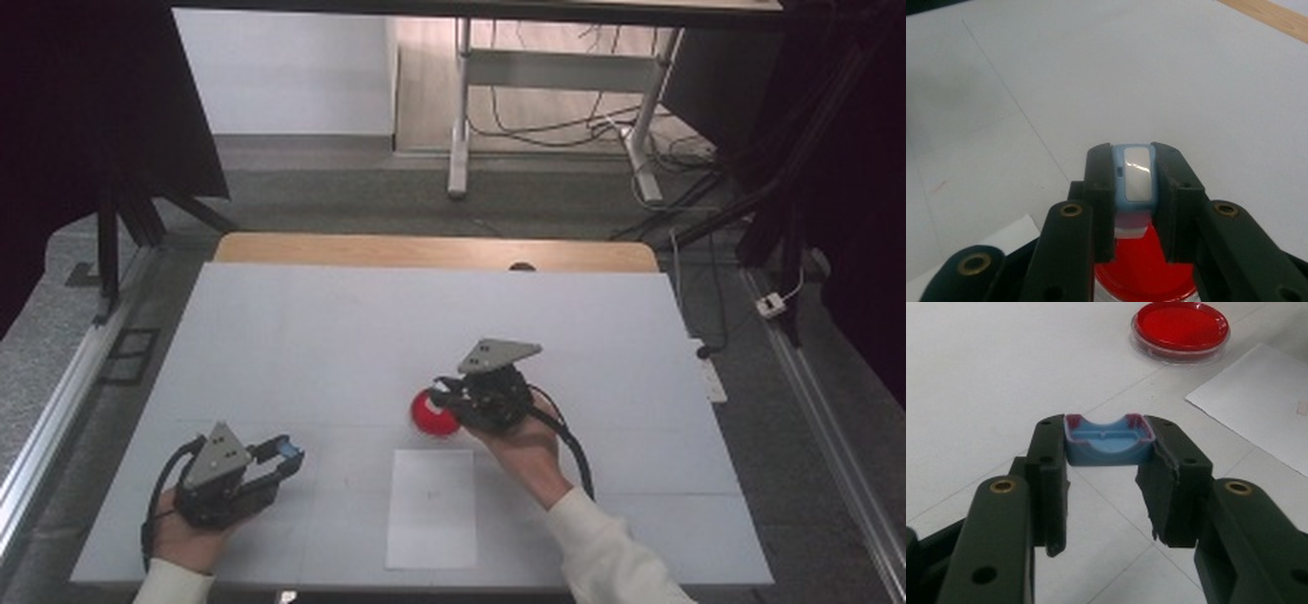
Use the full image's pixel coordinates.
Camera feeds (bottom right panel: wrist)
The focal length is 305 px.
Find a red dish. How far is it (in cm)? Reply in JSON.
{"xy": [1182, 327], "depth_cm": 24.7}
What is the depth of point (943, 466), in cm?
17.8
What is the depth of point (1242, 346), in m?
0.252
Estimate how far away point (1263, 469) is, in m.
0.176
